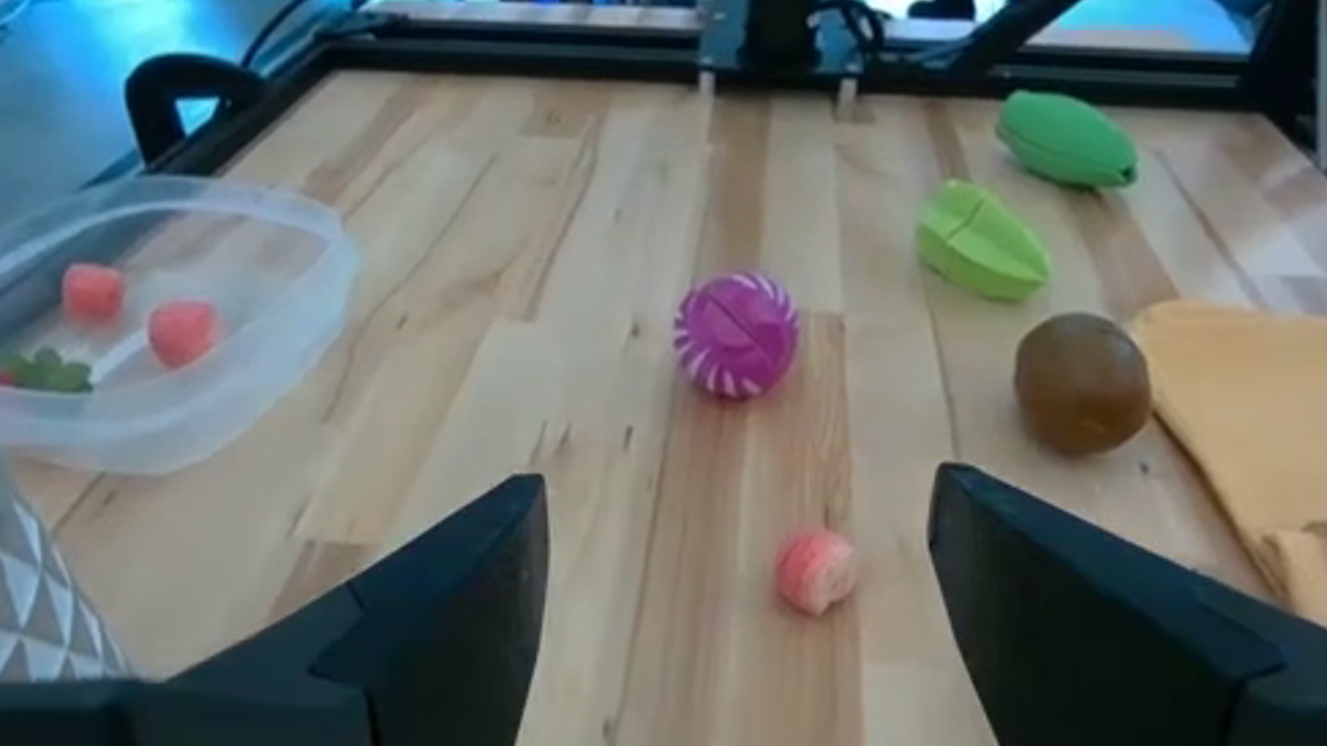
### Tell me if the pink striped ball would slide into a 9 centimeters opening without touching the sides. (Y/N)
Y

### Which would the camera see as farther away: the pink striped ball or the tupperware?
I'd go with the tupperware.

